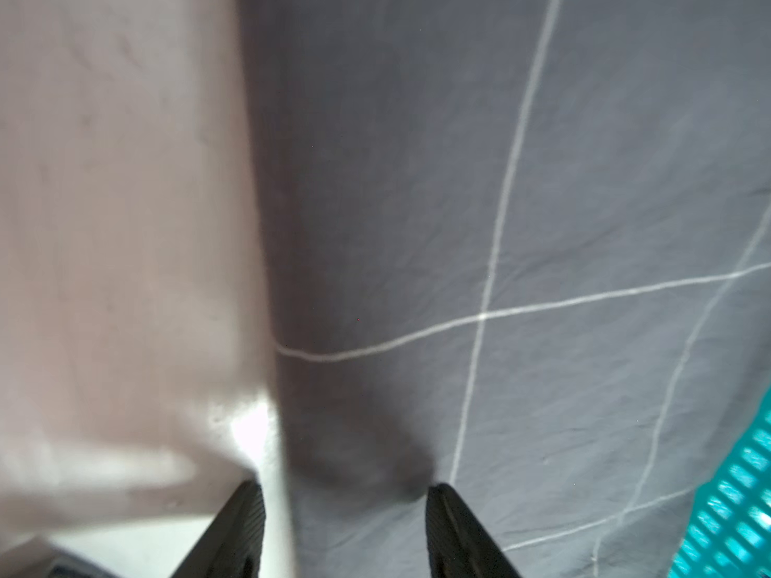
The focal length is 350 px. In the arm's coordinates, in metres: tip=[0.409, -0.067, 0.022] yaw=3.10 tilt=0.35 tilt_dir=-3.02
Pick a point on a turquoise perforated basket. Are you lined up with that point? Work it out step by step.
Turquoise perforated basket: at (758, 562)
Where the gripper would land: (343, 504)
Error right in the image ≈ 0.177 m
Error up in the image ≈ -0.073 m
Image right, in the arm's axes = (cos(yaw), sin(yaw)) = (cos(3.10), sin(3.10)) = (-0.999, 0.042)
Image up, in the arm's axes = (-sin(yaw), cos(yaw)) = (-0.042, -0.999)
Move = error right × image right + error up × image up = 0.177 × (-0.999, 0.042) + (-0.073) × (-0.042, -0.999) = (-0.174, 0.080) m
New position = tip + move = (0.409, -0.067) + (-0.174, 0.080) = (0.235, 0.013) m
Length of the move = √((-0.174)² + 0.080²) = 0.192 m
Lined up (within 0.02 m)? 0.192 ≥ 0.02, so no
